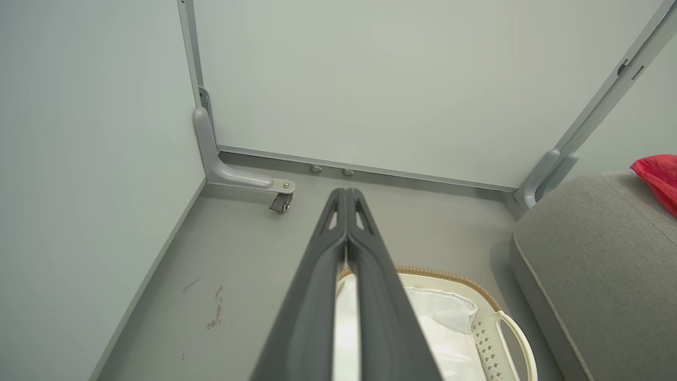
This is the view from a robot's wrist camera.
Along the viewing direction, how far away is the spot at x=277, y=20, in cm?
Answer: 52
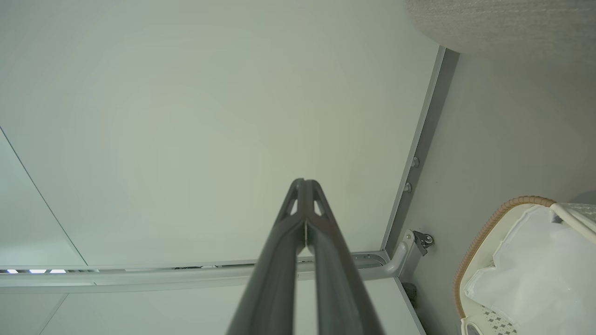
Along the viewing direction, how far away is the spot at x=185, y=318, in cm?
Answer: 67
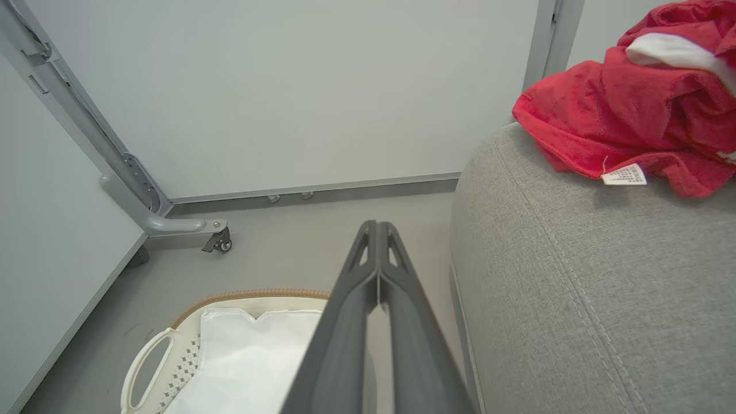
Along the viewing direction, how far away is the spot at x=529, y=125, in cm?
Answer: 29
